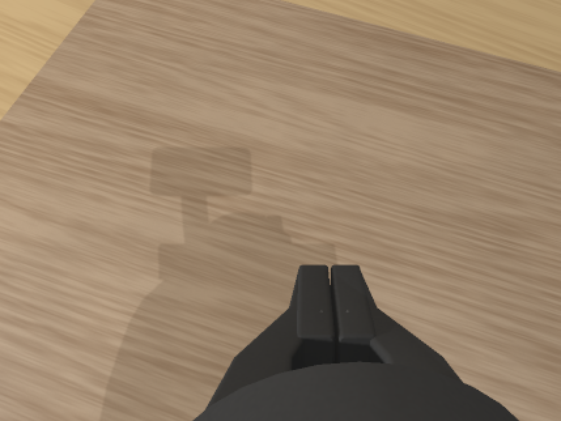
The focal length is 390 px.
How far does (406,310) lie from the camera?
23.2 cm

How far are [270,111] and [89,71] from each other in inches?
5.64

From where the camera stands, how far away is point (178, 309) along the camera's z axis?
24.0cm

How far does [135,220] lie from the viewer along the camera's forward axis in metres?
0.260

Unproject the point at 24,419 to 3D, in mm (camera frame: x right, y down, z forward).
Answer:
(-132, 107, 227)

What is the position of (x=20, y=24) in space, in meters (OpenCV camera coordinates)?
(-0.210, -0.152, 0.322)

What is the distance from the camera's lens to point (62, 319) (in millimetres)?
243

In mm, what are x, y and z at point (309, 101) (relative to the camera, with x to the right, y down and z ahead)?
(22, -82, 283)

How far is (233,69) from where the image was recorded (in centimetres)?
29.6

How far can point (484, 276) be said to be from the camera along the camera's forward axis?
23.5cm

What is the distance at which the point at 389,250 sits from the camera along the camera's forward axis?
244mm

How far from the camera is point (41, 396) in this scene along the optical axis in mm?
230

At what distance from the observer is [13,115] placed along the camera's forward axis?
29.2 cm
